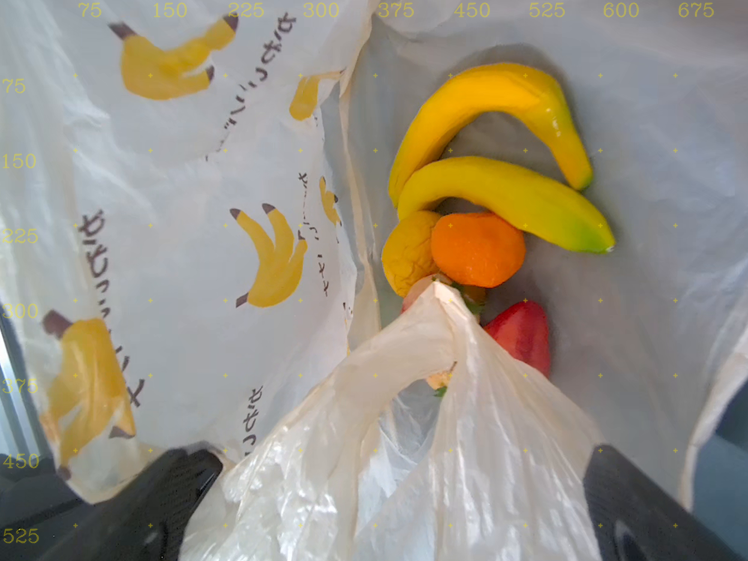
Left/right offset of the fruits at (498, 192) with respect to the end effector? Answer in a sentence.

For the fingers to line up with the fruits at (498, 192), the hand should shift 7.6 cm right.

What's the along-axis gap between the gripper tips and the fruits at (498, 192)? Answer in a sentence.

Along the gripper's pointing direction, the fruits at (498, 192) lies ahead of the fingertips by 17.6 cm.

